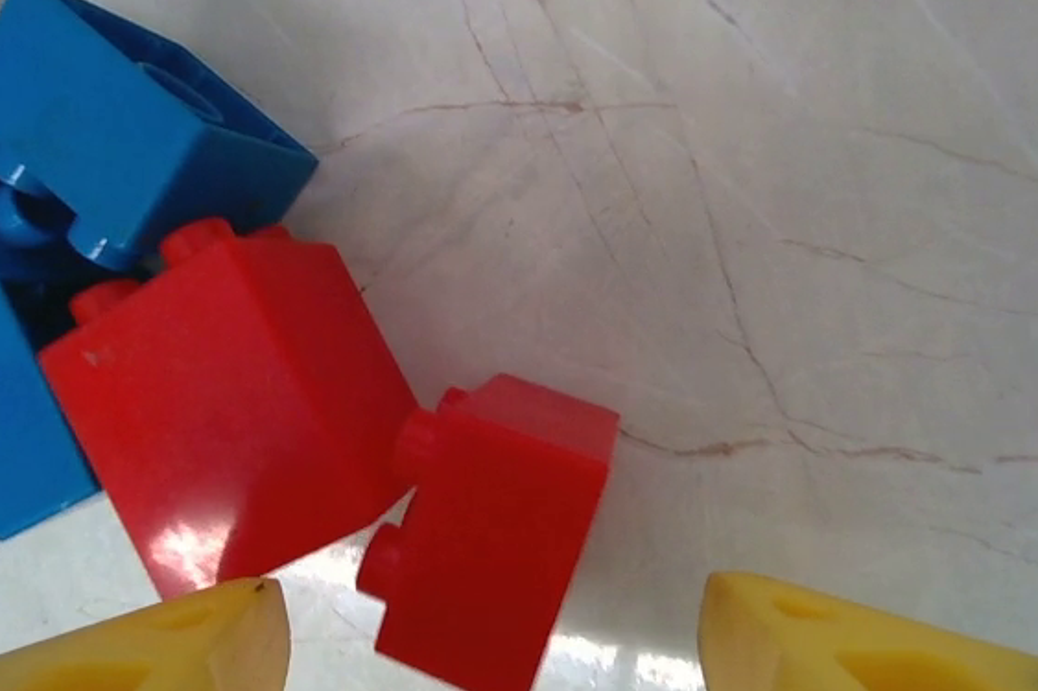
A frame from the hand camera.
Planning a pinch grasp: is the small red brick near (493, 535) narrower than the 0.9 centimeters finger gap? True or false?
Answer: false
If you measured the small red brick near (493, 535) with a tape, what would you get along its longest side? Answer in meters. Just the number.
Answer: 0.039
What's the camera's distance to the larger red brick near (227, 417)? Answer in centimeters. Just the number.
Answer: 8.6
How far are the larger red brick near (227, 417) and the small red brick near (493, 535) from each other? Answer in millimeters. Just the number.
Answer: 34
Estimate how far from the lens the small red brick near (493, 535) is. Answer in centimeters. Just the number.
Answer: 8.1
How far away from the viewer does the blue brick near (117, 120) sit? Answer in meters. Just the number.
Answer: 0.086
